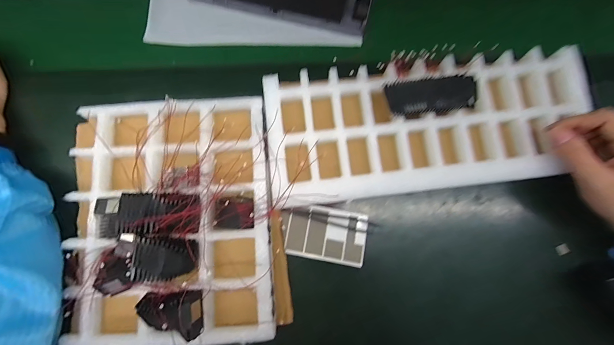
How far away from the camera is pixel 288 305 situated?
282 mm

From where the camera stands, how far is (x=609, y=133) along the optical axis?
0.825 feet

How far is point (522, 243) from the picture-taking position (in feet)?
1.007

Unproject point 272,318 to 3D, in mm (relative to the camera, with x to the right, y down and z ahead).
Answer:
(-34, 144, 257)

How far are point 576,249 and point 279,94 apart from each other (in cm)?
37.7

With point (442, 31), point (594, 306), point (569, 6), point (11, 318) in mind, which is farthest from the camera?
point (442, 31)

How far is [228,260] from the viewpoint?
0.286 metres

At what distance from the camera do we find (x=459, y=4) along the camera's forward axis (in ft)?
3.714

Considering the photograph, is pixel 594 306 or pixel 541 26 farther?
pixel 541 26

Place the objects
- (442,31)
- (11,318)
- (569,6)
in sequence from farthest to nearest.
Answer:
(442,31) → (569,6) → (11,318)

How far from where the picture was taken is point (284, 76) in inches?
14.52

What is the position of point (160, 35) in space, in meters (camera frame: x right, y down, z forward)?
(-0.195, -0.181, 0.345)

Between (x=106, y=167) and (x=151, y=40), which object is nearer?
(x=106, y=167)

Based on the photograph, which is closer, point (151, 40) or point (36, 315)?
point (36, 315)

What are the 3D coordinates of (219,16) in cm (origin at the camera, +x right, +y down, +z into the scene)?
(-12.0, -21.4, 35.6)

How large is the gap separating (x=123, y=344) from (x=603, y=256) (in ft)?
1.652

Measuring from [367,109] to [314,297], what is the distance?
315mm

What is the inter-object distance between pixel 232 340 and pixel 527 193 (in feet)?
1.231

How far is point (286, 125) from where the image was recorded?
30.4 centimetres

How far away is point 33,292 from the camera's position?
23.8 centimetres

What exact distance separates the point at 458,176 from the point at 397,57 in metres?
0.151

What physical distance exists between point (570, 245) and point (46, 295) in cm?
54.5

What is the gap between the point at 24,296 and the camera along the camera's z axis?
0.235 meters
